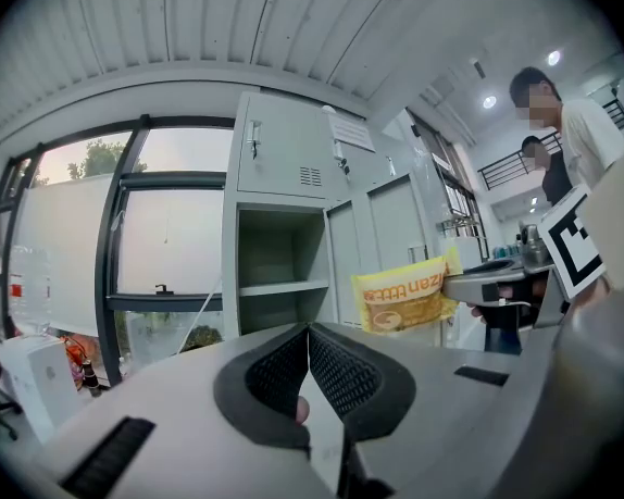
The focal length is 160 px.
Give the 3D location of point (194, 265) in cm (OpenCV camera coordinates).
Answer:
(-73.4, 10.8, 88.4)

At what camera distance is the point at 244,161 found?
1.279 feet

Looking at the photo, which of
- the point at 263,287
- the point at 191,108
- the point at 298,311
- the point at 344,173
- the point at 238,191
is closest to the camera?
the point at 238,191

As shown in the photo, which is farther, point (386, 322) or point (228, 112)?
point (228, 112)

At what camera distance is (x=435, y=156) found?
9.416 ft

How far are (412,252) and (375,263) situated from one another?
7.9 centimetres

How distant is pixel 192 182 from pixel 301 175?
0.948m

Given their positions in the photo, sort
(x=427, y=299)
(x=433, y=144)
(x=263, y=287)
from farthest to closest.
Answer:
(x=433, y=144)
(x=263, y=287)
(x=427, y=299)

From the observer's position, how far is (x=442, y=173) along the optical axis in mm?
2779

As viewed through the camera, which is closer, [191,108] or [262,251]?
[262,251]

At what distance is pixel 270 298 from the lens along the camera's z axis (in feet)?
2.465

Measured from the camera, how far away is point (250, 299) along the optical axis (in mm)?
713

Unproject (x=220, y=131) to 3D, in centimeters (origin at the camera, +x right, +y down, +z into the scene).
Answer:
(-79.8, -103.9, 111.6)

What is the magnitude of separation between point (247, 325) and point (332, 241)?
0.562 metres

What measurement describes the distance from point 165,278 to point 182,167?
81.1 centimetres

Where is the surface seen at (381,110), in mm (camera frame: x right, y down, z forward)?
(747, -1460, 1341)

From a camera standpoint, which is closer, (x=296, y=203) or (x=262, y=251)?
(x=296, y=203)

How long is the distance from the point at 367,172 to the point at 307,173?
0.265 m

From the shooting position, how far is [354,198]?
1.256 feet

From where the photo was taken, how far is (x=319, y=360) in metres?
0.091

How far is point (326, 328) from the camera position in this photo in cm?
9.8

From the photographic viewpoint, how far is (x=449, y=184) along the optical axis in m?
2.870

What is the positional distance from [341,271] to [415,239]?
0.650 ft
